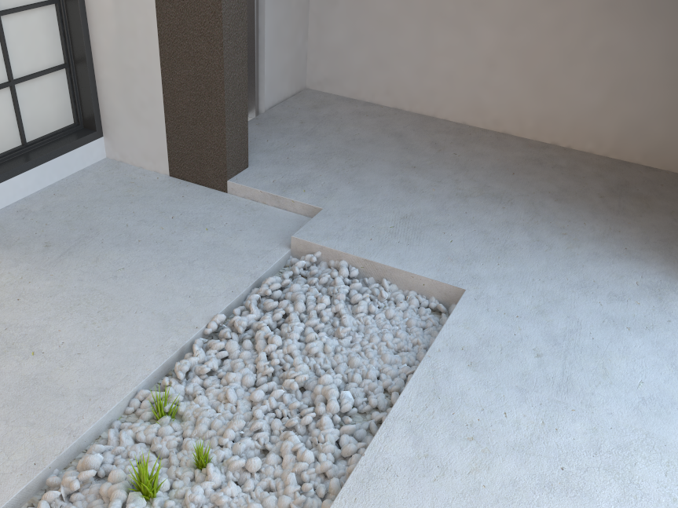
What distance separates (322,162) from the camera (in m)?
3.31

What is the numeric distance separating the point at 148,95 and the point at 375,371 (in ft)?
5.46

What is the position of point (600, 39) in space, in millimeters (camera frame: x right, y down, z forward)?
(1245, -1014, 3400)

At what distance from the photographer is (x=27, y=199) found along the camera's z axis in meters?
2.92

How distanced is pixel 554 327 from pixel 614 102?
1.68m

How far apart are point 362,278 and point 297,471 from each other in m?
1.01

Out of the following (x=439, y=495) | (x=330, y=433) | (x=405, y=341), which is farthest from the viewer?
(x=405, y=341)

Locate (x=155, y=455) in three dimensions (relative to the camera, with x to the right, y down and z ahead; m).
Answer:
(-0.50, 0.55, 1.84)

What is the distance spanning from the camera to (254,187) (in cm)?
303

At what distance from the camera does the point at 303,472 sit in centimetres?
176

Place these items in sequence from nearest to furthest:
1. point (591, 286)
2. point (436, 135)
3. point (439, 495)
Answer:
point (439, 495) < point (591, 286) < point (436, 135)

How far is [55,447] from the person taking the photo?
70.0 inches

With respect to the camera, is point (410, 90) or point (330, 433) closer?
point (330, 433)

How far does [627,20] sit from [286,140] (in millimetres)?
1686

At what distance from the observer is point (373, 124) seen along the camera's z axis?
377 centimetres

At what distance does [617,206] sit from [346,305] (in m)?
1.45

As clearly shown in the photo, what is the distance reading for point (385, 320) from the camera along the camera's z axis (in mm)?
2389

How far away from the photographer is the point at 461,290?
2460 mm

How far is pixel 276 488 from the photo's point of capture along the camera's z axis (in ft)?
5.69

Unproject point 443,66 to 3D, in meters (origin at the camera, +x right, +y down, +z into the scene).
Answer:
(0.56, -0.99, 3.79)

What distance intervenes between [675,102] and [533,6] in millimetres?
819

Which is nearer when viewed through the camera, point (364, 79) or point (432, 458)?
point (432, 458)

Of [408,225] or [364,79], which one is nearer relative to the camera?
[408,225]
